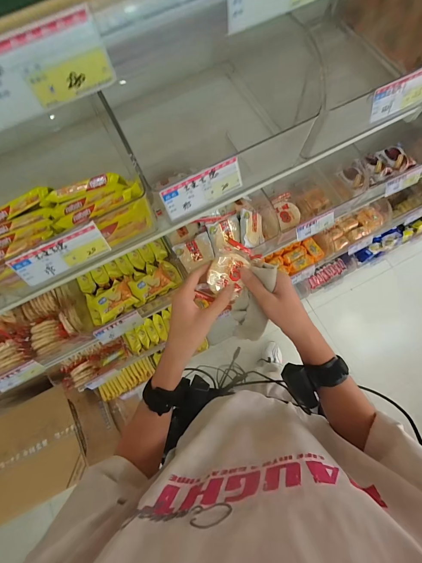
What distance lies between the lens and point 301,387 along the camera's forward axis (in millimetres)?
403

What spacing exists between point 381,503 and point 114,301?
0.541 metres

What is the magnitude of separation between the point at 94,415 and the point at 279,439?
1.039 m

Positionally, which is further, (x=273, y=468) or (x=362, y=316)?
(x=362, y=316)

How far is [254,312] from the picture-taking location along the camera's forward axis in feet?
1.414

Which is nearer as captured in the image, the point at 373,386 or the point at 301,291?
the point at 301,291

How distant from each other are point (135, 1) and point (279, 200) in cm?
56.3

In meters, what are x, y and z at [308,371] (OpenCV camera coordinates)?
(0.151, 0.140, 0.404)

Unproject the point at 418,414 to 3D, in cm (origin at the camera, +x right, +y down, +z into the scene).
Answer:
(155.1, 99.6, 195.0)

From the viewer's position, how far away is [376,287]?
226.1 cm

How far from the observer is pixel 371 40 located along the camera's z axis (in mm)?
492

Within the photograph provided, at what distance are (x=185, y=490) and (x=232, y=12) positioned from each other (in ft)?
1.442

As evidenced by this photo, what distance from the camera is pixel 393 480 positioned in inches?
10.59

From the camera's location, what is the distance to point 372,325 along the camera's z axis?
2.313 metres

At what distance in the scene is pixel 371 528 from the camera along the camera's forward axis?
0.671 ft

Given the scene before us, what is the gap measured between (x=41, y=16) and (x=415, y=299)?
2.565 meters

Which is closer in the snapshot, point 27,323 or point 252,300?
point 252,300

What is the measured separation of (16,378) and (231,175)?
2.054 feet

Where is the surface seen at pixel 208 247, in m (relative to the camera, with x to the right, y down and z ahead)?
(-0.005, -0.078, 0.597)

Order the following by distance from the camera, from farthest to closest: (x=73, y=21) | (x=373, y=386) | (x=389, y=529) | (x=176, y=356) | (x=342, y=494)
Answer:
(x=373, y=386) → (x=176, y=356) → (x=342, y=494) → (x=389, y=529) → (x=73, y=21)

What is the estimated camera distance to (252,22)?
0.195m

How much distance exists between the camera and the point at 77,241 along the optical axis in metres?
0.309

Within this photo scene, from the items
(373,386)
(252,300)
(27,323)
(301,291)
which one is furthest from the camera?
(373,386)
